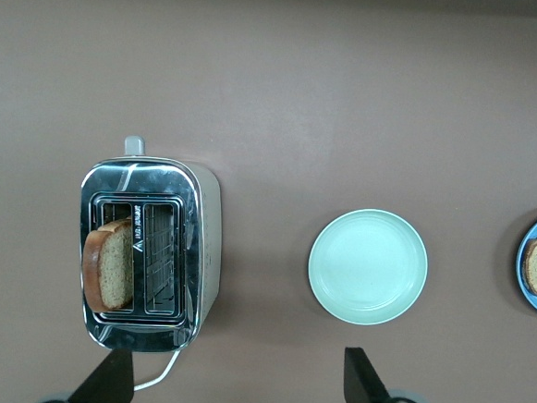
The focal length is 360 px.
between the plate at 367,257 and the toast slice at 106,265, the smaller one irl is the toast slice.
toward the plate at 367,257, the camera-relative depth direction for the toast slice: farther
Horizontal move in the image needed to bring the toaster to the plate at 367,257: right.
